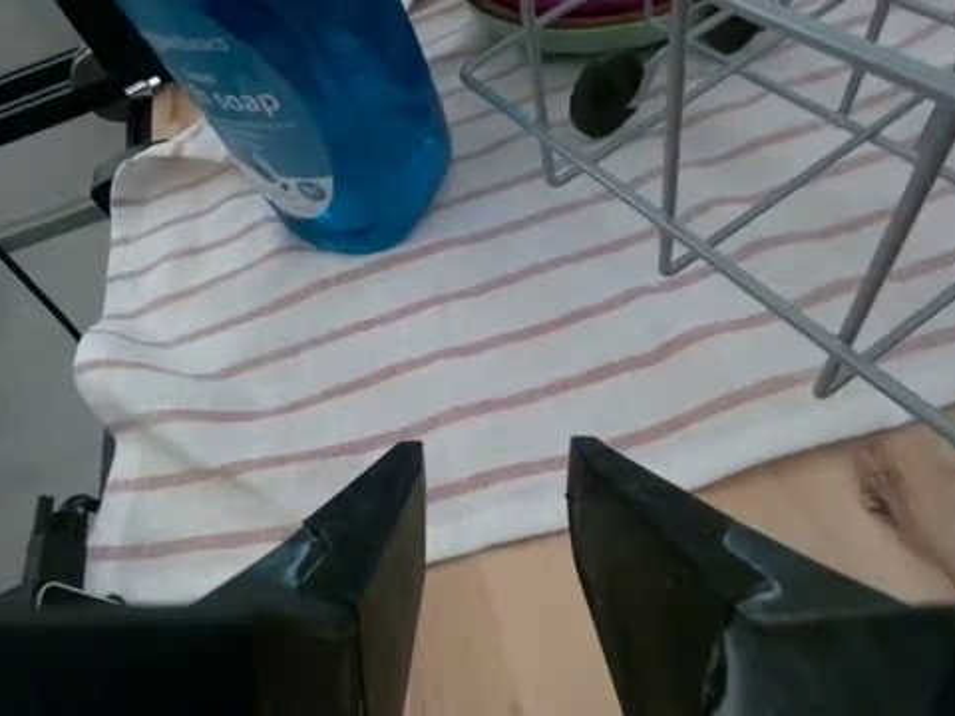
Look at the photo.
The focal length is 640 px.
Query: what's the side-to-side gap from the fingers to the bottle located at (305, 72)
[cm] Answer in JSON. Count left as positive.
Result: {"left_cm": 6.8}
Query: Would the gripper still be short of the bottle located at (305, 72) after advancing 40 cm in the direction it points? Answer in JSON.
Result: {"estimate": false}
